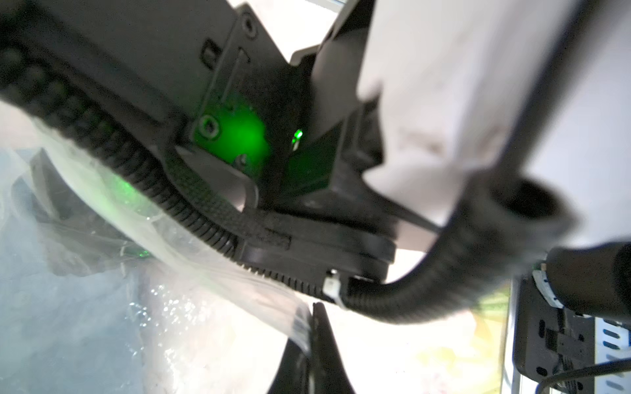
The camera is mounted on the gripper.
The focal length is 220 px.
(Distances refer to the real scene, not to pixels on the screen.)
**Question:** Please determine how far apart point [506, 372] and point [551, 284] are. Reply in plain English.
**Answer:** My estimate is 9.1cm.

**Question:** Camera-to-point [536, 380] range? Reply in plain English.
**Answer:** Somewhere near 20.8cm.

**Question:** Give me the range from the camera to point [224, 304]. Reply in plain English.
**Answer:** Depth: 20.4cm.

